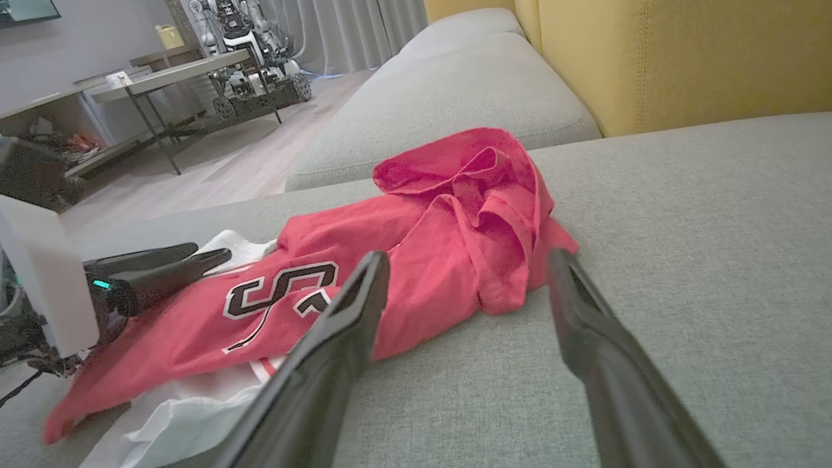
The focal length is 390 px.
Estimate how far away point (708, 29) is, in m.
0.475
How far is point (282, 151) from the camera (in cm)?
194.1
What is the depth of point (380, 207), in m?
0.301
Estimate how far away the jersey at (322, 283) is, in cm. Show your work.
True size ≈ 30.6 cm
Endpoints: (76, 378), (549, 196)
Apparent size = sqrt((549 - 76)^2 + (378 - 196)^2) = 507 px
Distance = focal length * true size / apparent size = 390 * 30.6 / 507 = 23.5 cm
